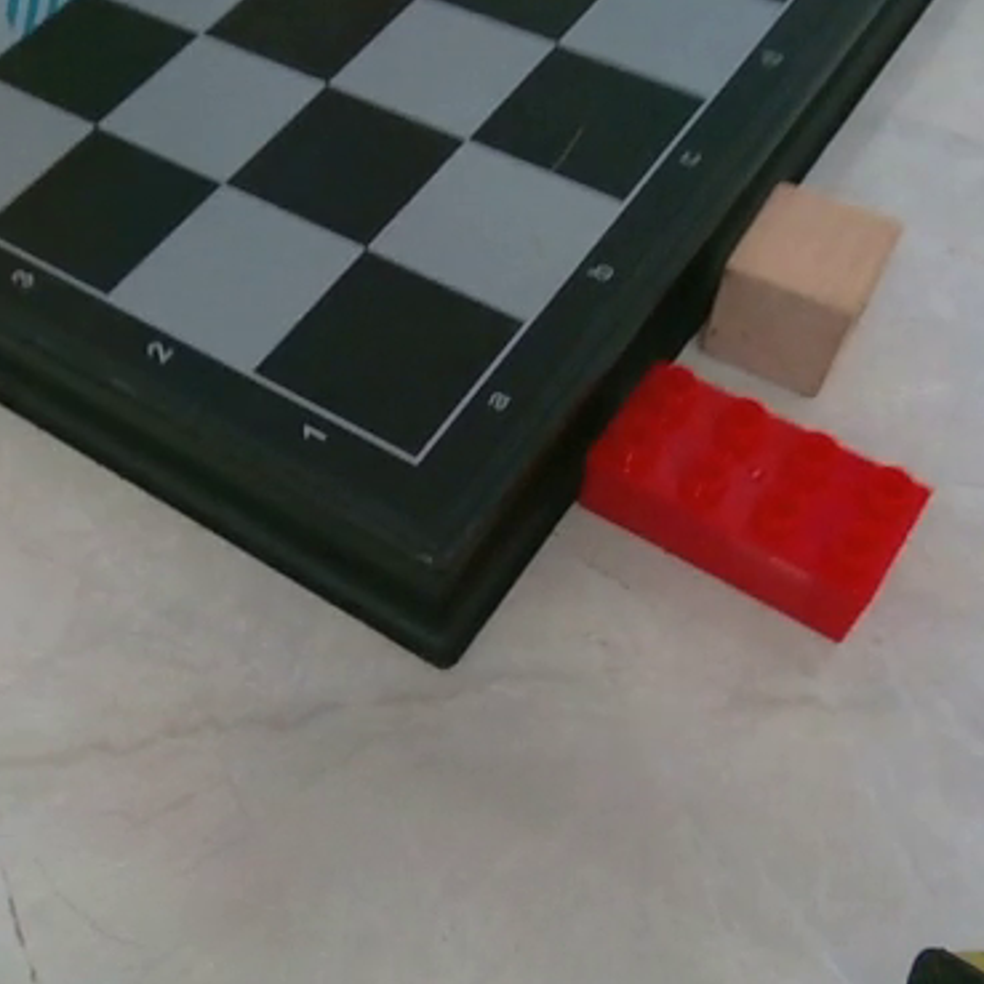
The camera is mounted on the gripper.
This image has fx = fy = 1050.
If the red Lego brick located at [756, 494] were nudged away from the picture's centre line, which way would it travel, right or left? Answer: right
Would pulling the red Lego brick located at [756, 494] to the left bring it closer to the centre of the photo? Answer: yes
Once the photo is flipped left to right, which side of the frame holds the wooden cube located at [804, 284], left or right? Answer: left
